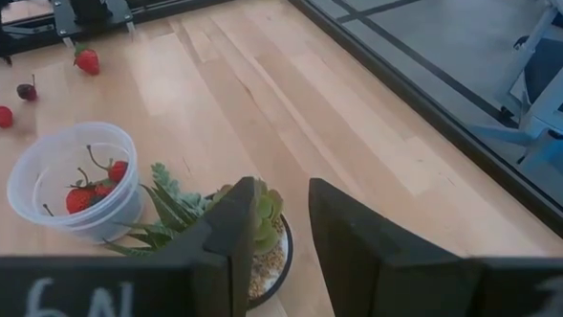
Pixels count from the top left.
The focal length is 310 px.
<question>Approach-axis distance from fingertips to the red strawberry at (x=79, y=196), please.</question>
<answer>approximately 18.2 centimetres</answer>
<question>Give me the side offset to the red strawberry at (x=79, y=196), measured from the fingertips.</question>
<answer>19.4 centimetres left</answer>
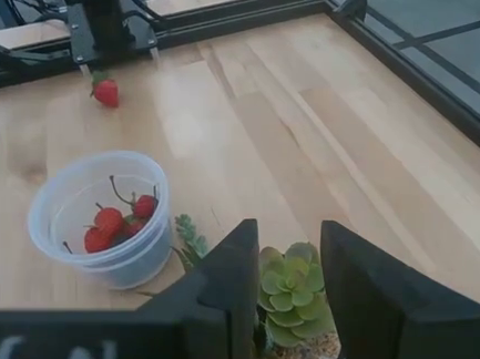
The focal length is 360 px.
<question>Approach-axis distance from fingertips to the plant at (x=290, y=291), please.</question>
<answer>approximately 9.8 centimetres</answer>
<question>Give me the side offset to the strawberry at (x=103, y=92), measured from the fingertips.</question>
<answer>21.9 centimetres left</answer>
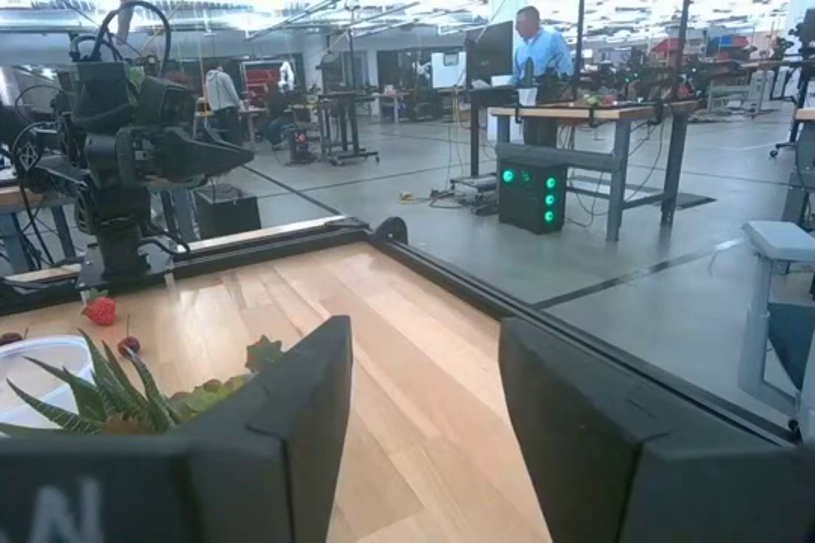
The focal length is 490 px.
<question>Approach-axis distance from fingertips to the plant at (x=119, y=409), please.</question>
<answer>approximately 10.5 centimetres</answer>
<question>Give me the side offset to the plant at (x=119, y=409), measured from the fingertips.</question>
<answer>13.9 centimetres left</answer>
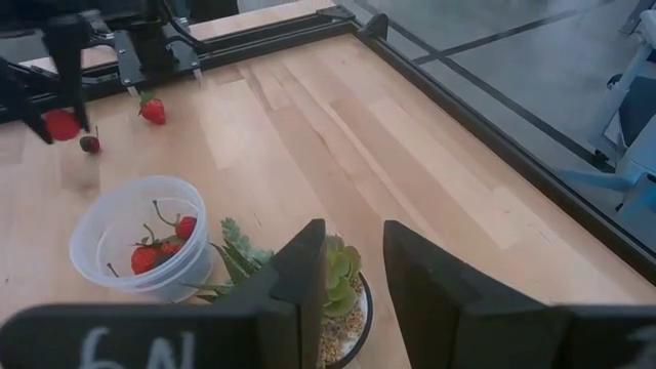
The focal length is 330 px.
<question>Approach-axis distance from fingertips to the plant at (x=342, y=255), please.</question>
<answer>approximately 12.8 centimetres</answer>
